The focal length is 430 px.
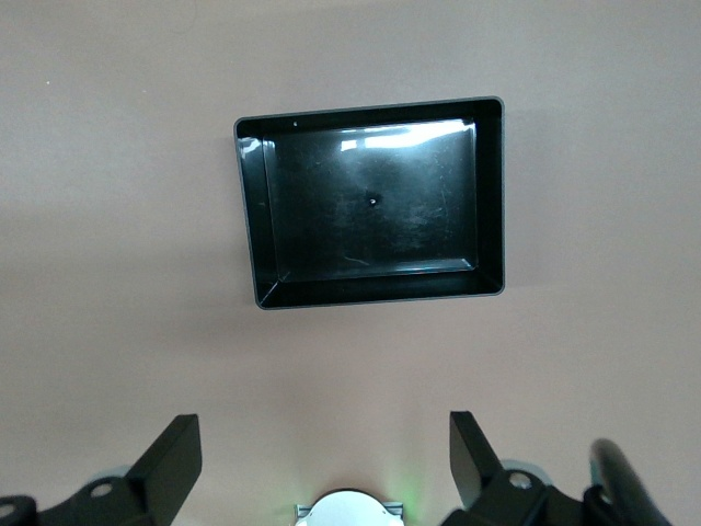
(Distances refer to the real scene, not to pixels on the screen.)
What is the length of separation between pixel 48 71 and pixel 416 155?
1.726 feet

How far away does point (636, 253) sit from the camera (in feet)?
2.008

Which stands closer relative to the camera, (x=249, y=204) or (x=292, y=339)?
(x=249, y=204)

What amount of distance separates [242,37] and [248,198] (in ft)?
0.745

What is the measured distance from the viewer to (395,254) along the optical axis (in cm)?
62.7

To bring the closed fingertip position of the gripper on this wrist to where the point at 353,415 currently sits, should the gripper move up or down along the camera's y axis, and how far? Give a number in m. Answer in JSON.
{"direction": "down", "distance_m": 0.185}

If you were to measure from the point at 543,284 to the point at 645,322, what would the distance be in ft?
0.554

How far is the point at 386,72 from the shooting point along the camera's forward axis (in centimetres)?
57.2

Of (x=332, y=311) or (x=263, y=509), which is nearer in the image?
(x=332, y=311)

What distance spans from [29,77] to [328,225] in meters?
0.465

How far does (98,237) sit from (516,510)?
693 mm

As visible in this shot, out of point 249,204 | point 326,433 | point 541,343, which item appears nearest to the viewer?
point 249,204

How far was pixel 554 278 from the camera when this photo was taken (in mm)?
625

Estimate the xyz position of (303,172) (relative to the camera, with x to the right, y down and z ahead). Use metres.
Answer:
(-0.070, -0.132, 0.606)

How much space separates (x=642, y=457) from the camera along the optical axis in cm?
68.4

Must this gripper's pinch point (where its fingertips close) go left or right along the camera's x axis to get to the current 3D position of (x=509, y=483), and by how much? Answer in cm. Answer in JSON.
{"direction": "right", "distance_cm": 4.9}

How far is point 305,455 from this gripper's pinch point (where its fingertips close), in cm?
60.4

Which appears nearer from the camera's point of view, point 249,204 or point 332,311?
point 249,204

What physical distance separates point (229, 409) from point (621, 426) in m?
0.634

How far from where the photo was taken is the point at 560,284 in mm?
627

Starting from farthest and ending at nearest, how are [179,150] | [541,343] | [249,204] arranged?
[541,343]
[179,150]
[249,204]

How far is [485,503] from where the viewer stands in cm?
9.6

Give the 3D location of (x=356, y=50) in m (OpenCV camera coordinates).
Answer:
(0.004, -0.287, 0.567)

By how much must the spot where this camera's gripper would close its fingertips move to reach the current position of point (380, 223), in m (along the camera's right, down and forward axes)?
(0.051, -0.120, 0.454)

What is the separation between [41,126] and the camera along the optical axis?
23.68 inches

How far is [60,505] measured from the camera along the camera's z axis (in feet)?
0.345

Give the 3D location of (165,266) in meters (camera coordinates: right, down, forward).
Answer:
(-0.285, 0.003, 0.642)
